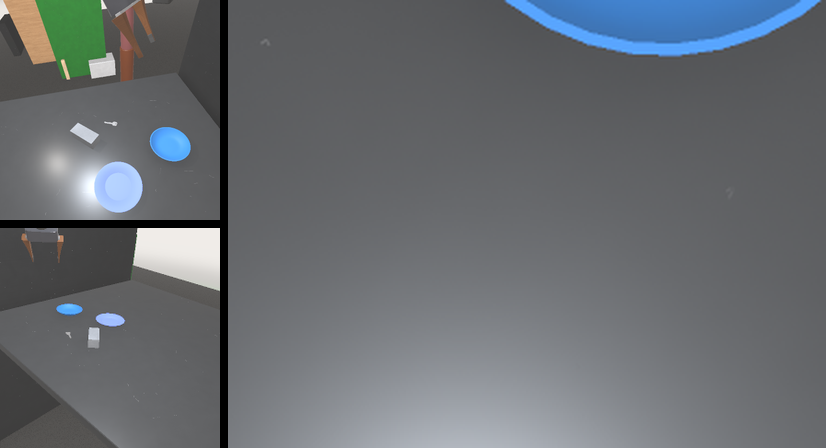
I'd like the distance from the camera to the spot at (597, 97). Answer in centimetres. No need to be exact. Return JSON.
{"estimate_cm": 41}
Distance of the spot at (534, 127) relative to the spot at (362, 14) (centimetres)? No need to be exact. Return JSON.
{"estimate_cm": 5}
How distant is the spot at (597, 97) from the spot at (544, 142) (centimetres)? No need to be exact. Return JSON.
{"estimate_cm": 2}
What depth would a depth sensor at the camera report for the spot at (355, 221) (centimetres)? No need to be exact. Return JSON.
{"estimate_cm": 40}
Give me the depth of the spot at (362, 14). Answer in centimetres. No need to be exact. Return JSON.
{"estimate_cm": 40}
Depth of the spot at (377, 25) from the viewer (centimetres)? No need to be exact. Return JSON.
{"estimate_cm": 40}
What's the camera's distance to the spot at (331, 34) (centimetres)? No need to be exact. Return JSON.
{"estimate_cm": 40}
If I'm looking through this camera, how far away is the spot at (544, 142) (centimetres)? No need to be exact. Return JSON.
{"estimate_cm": 41}
